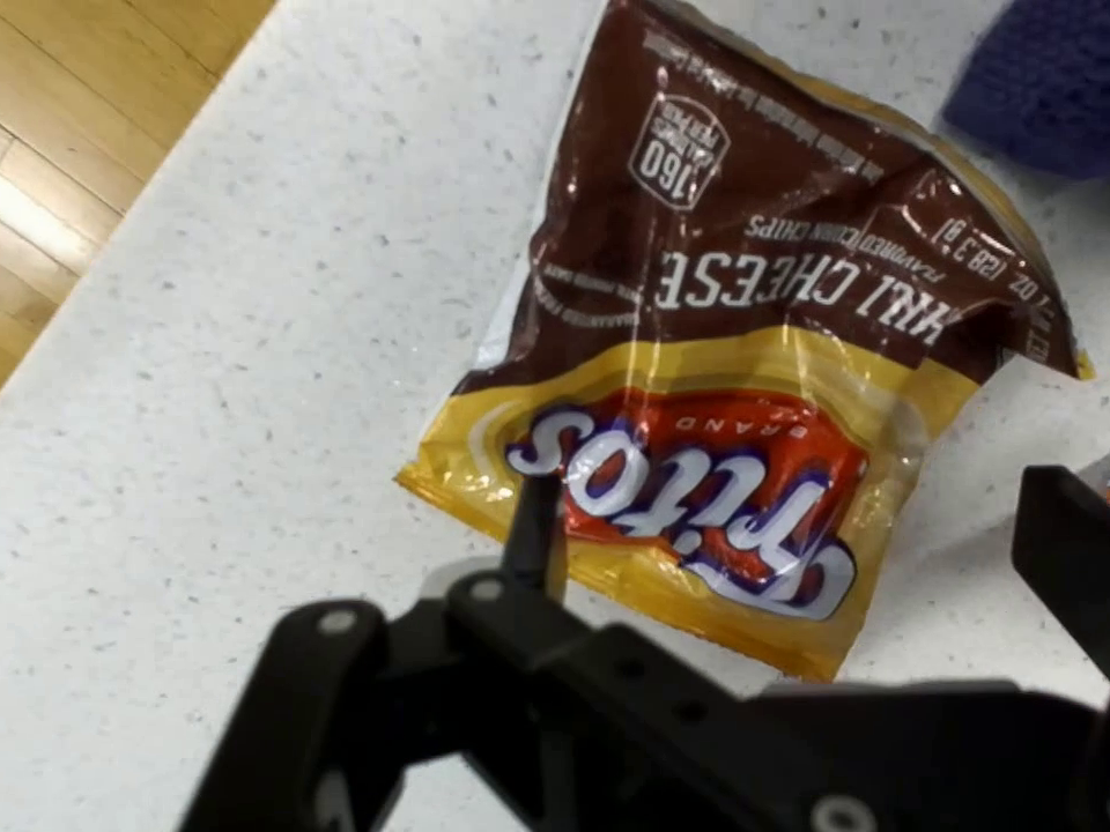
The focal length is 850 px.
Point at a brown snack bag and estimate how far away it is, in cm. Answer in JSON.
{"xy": [782, 281], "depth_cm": 17.1}
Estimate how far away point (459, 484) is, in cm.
19.6
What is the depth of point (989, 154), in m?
0.166
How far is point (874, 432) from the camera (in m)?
0.182
